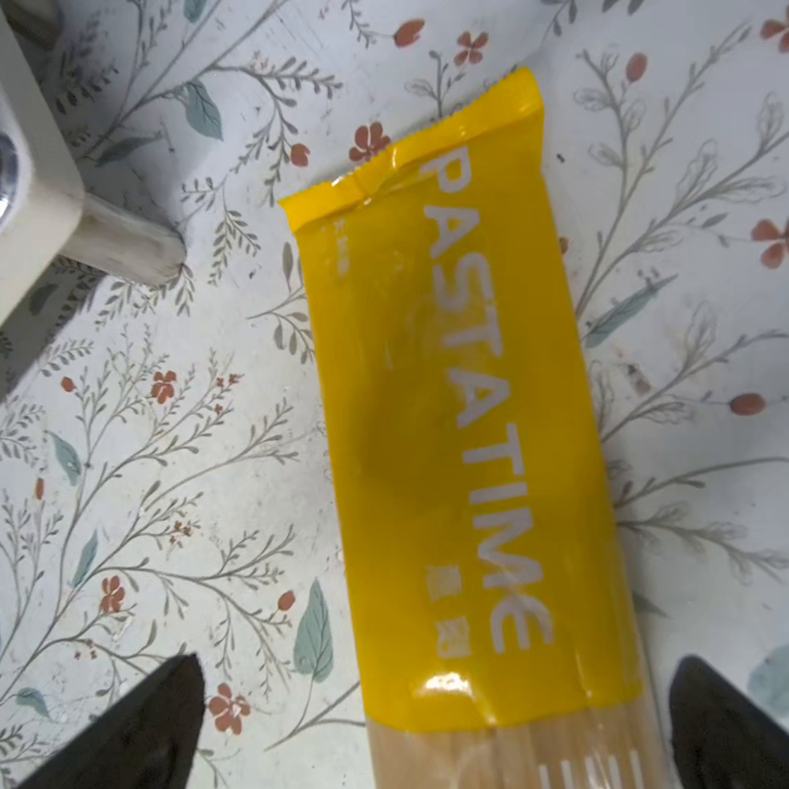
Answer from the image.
The distance from the camera to the desk PASTATIME bag at (458, 411) is 12 cm.
In gripper coordinates, the vertical delta from the gripper's pointing axis to the desk PASTATIME bag at (458, 411) is 3 cm up.
